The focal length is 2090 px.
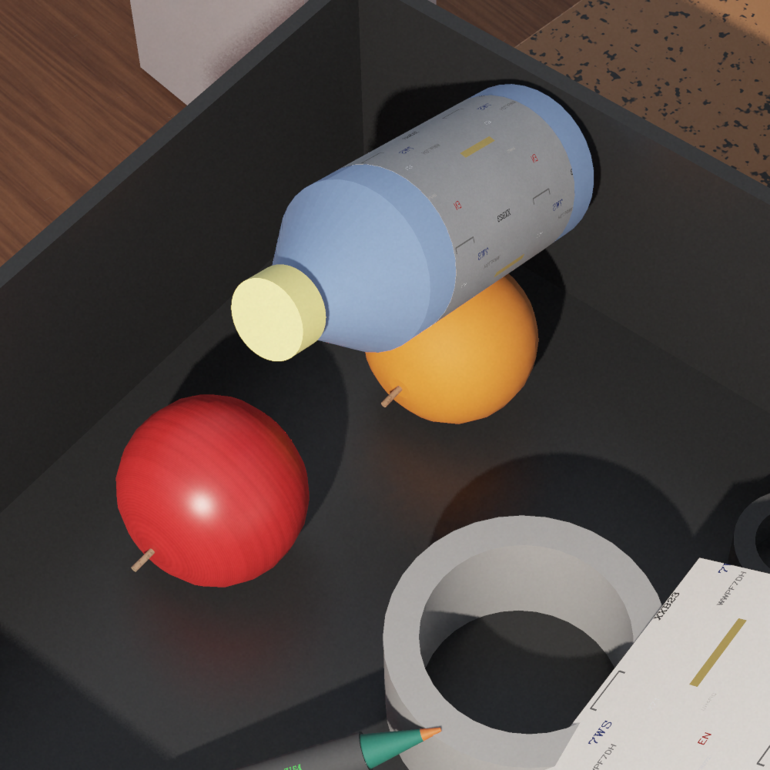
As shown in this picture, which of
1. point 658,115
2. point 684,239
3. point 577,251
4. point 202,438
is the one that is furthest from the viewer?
point 658,115

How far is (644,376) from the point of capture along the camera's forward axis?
2.844 feet

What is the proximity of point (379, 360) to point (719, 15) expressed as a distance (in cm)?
28.8

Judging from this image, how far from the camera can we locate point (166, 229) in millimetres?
823

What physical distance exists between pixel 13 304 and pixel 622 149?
0.780 feet

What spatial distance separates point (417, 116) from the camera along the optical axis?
0.879m

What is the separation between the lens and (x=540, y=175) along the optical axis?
0.774 metres

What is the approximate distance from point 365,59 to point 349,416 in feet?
0.493

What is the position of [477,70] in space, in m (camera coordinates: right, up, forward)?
(0.037, 0.125, 0.829)

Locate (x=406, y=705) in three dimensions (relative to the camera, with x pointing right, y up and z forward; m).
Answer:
(0.007, -0.111, 0.727)

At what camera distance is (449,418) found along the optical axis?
82.5cm

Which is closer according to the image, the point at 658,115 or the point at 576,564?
the point at 576,564

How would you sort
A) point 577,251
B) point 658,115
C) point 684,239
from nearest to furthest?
point 684,239, point 577,251, point 658,115

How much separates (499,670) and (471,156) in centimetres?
19.3

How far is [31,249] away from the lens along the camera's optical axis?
0.760 meters

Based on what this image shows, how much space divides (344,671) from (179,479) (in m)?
0.099

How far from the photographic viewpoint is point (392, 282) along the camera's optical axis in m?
0.714

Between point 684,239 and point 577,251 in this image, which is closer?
point 684,239

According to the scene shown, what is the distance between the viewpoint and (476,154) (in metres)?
0.755

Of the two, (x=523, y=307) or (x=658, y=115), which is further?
(x=658, y=115)

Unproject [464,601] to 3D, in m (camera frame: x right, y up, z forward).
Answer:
(0.030, -0.081, 0.785)

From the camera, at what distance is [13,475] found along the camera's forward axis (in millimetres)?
826

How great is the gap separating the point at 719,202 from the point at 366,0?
171 millimetres
